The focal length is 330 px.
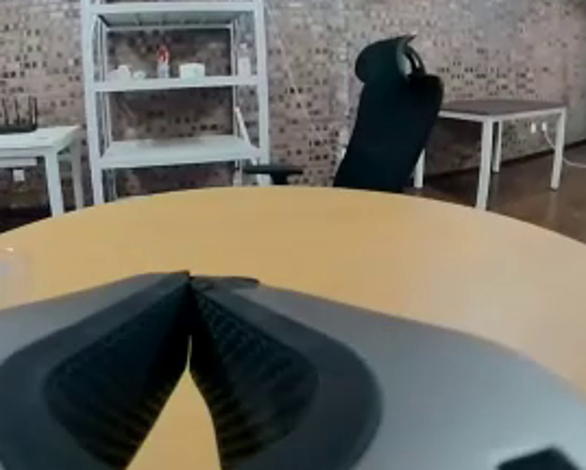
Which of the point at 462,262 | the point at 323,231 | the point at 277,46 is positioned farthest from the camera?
the point at 277,46

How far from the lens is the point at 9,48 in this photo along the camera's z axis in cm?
147.5

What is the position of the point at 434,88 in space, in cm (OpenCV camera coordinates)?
(38.8, -35.1, 81.7)

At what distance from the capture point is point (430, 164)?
3.10m

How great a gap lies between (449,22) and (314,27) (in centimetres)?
143.8

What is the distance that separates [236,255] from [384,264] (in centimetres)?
21.9

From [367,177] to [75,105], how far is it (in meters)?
2.00

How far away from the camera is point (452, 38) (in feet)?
8.92

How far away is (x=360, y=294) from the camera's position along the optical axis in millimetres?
457

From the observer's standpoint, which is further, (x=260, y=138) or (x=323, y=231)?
(x=260, y=138)

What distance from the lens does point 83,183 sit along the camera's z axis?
207.4cm

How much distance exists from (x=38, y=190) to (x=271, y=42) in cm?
206.1

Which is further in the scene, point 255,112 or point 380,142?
point 255,112

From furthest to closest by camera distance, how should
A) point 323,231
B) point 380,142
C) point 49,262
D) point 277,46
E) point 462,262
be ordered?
point 277,46 → point 380,142 → point 323,231 → point 462,262 → point 49,262

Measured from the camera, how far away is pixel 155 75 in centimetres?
193.1

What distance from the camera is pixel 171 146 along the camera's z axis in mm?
1858

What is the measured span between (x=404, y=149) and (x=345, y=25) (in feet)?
6.31

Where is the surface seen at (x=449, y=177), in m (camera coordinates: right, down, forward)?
(1.530, -0.475, 3.246)

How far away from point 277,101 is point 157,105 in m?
0.89

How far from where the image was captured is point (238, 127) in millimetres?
2160

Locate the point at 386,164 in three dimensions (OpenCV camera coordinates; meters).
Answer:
(0.284, -0.198, 1.007)

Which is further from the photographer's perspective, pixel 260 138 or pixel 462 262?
pixel 260 138

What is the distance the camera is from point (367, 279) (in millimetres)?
485
